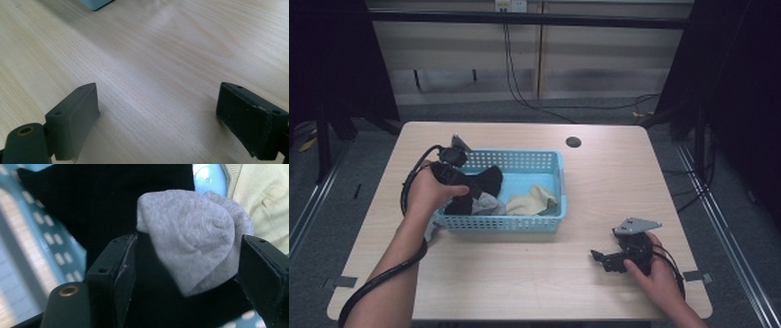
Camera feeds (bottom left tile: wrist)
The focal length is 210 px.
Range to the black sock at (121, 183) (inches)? 6.7 in.
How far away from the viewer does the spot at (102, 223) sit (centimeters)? Looks like 16.8 cm.
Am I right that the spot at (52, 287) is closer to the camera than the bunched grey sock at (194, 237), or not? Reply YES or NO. NO.
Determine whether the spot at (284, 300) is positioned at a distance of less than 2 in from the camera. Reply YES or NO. NO.
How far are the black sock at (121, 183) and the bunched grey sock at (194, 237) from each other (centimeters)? 7.2 cm
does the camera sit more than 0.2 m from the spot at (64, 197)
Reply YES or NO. NO.
